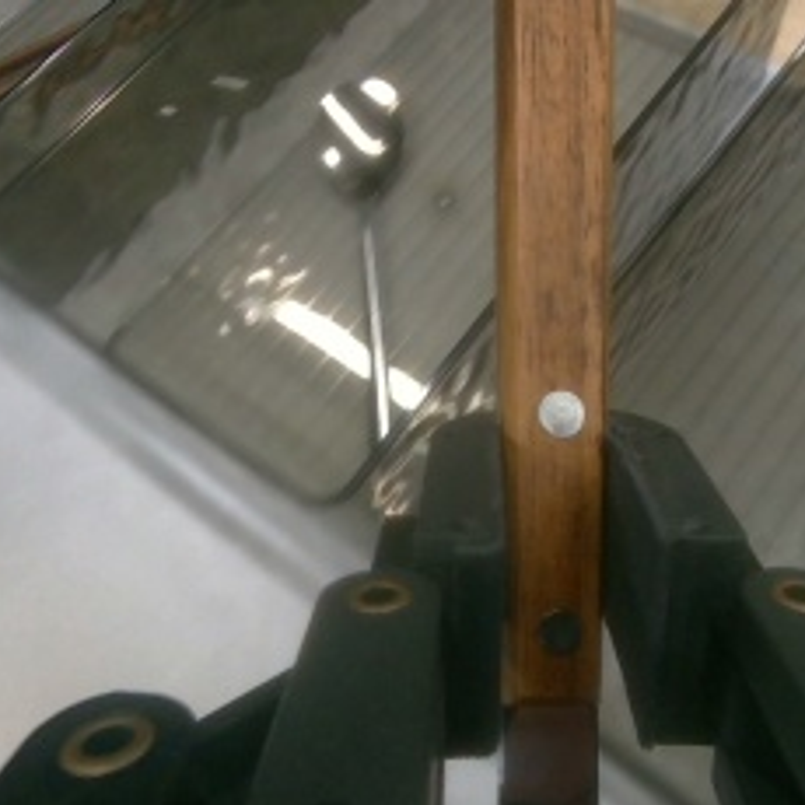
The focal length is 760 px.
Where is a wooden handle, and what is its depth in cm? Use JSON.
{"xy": [568, 561], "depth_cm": 8.2}
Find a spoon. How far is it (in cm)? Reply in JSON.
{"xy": [362, 120], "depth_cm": 29.7}
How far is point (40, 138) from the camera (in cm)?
25.0
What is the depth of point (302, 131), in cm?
32.4
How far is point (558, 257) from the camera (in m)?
0.081
